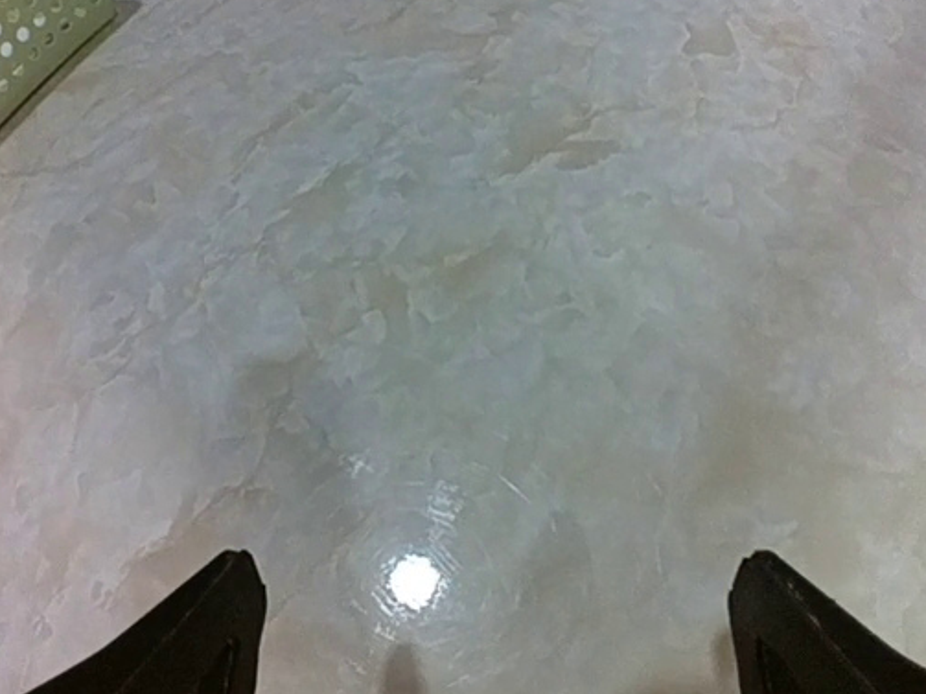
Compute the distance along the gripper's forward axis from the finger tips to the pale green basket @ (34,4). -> 26.7 cm
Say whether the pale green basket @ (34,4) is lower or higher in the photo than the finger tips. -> Higher
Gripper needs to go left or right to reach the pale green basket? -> Left
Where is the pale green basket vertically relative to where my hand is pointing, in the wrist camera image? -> 11.5 cm up
